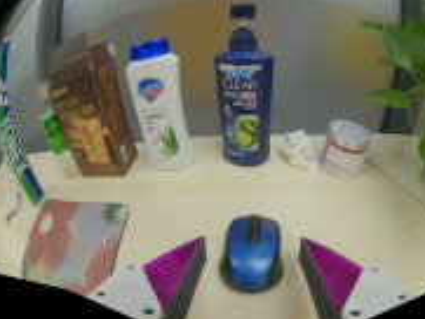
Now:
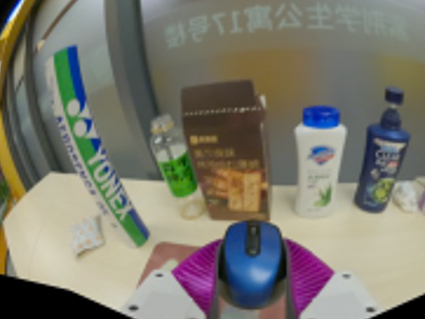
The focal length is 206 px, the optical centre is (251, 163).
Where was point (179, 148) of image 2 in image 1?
[53, 106]
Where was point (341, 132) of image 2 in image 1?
[170, 61]
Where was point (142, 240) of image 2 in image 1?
[36, 199]
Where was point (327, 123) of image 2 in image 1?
[154, 53]
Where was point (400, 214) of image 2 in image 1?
[289, 170]
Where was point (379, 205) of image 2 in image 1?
[248, 154]
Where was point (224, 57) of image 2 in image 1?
[112, 23]
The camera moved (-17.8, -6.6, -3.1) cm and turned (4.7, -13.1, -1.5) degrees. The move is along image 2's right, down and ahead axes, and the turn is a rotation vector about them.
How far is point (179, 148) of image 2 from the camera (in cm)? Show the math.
Match in image 1: (53, 106)
Lens distortion: too large to triangulate
Estimated depth ≈ 33.3 cm
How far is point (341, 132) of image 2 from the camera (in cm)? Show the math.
Match in image 1: (170, 61)
Lens distortion: too large to triangulate
Estimated depth ≈ 27.8 cm
